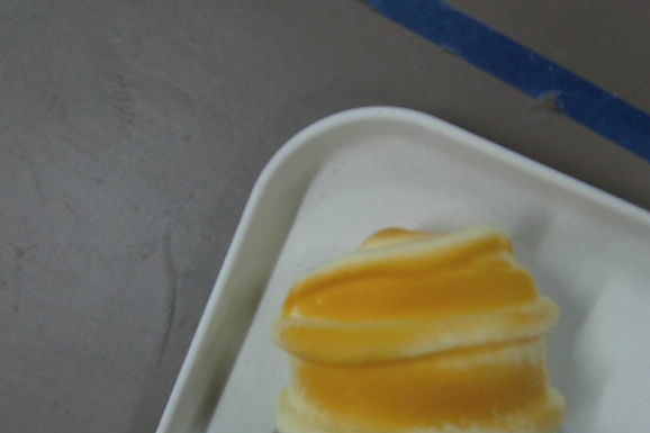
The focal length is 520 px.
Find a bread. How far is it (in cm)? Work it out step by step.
Pixel: (416, 371)
Opposite edges: (287, 384), (550, 384)
Apparent span = 550 - 287 = 263 px
Actual span ≈ 5.6 cm
Distance = focal length * actual span / apparent span = 520 * 5.6 / 263 = 11.1 cm
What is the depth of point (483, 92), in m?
0.134
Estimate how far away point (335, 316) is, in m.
0.107
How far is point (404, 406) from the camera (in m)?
0.101
